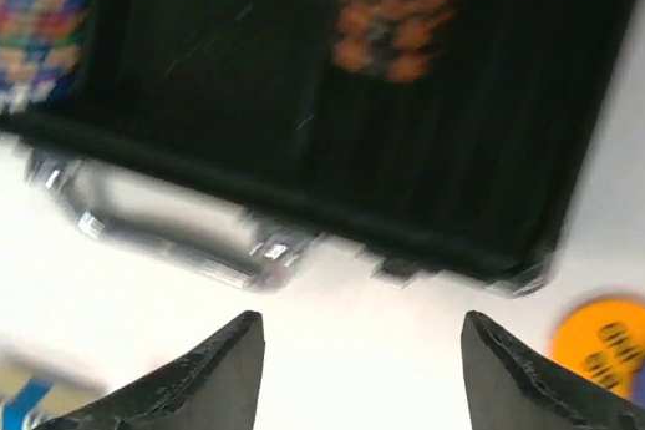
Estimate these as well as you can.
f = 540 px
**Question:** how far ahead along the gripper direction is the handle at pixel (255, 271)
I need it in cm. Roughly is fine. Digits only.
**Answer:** 6

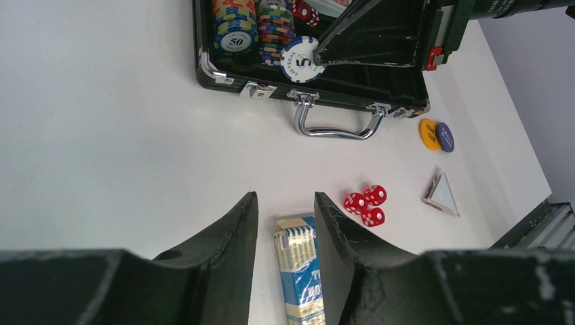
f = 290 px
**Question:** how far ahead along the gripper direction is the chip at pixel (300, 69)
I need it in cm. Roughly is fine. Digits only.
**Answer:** 14

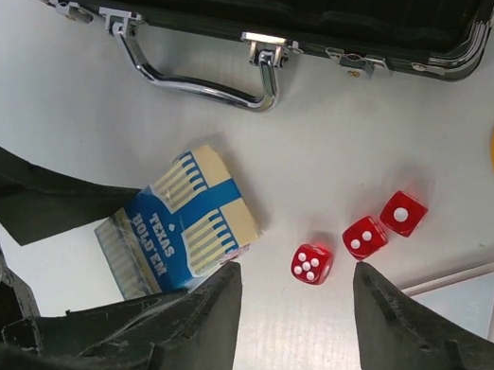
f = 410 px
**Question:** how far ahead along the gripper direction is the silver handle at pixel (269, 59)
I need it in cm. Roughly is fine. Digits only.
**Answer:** 11

